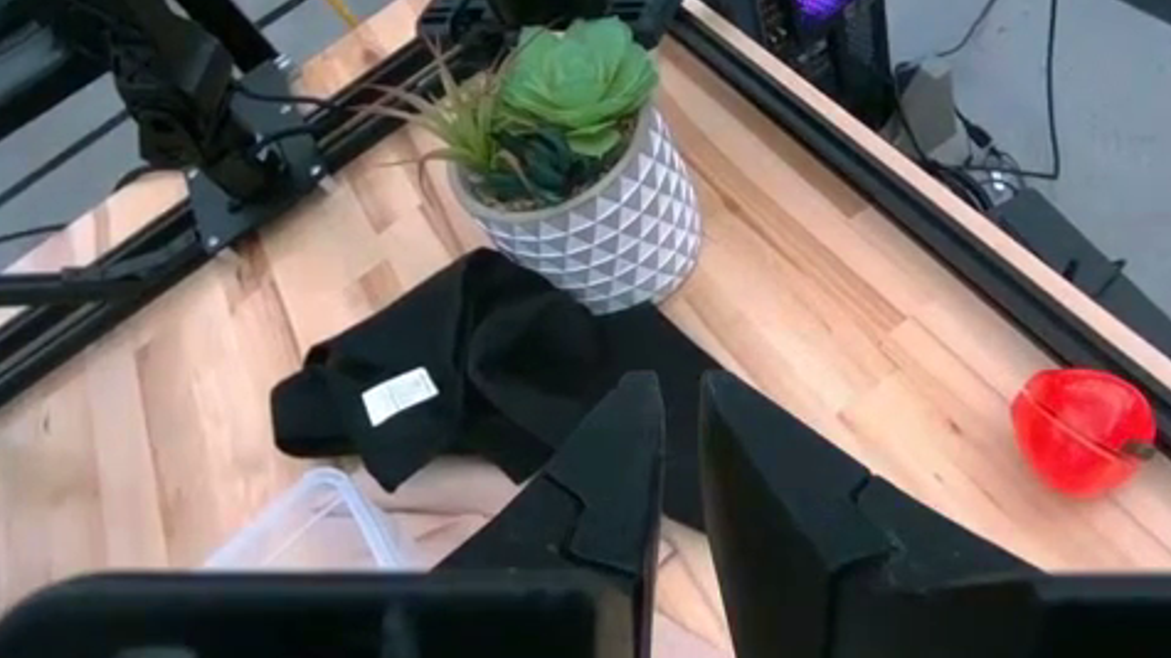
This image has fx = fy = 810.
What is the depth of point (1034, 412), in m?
0.386
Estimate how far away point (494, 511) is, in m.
0.483
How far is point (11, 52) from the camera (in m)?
0.929
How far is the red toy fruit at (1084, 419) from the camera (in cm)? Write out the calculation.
Actual span ~ 5.8 cm
Edges: (1084, 370), (1084, 496)
Apparent span = 496 - 370 = 126 px
Depth = focal length * actual span / apparent span = 810 * 5.8 / 126 = 37.3 cm
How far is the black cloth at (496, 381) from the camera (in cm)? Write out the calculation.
Actual span ~ 11.7 cm
Edges: (487, 457), (512, 261)
Apparent span = sqrt((512 - 487)**2 + (457 - 261)**2) = 198 px
Depth = focal length * actual span / apparent span = 810 * 11.7 / 198 = 47.9 cm
